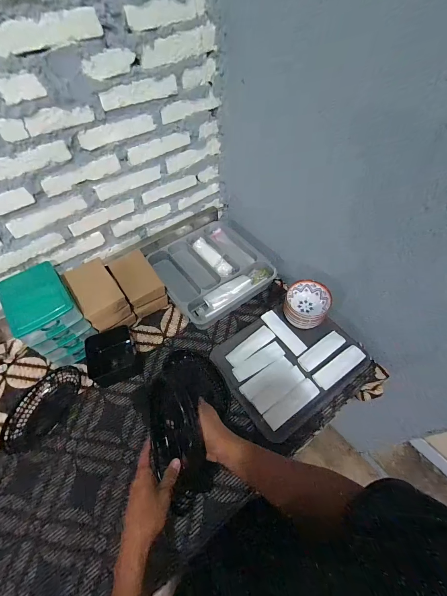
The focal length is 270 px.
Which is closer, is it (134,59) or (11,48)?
(11,48)

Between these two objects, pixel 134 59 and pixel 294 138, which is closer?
pixel 134 59

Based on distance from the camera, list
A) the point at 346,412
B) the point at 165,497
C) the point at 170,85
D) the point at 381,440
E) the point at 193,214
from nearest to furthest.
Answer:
1. the point at 165,497
2. the point at 170,85
3. the point at 193,214
4. the point at 381,440
5. the point at 346,412

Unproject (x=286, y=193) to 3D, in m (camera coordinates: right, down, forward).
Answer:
(0.200, -0.334, 0.855)

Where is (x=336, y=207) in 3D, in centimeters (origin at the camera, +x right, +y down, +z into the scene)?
(30.6, -24.4, 72.2)

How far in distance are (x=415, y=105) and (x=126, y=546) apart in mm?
846

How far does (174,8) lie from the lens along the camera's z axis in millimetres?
556

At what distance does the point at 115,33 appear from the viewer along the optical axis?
0.533m

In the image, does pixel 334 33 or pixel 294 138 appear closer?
pixel 334 33

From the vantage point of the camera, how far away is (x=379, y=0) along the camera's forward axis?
0.482m

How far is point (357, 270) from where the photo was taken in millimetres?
745

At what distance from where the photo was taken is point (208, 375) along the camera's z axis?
70.7 cm

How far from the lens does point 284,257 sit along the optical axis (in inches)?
38.35

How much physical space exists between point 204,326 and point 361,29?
73.5cm

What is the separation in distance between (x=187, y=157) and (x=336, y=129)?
413 millimetres

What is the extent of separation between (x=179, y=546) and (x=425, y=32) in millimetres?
1011

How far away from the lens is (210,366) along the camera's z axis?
0.721 m

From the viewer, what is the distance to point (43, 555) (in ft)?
1.722

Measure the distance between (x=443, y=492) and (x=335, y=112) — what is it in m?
1.495

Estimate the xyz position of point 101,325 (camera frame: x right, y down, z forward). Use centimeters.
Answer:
(-33.7, 7.7, 73.8)

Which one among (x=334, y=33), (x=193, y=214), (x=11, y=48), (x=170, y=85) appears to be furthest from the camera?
(x=193, y=214)

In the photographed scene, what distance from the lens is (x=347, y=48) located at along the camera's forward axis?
55.9 cm

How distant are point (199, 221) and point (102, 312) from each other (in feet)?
1.609
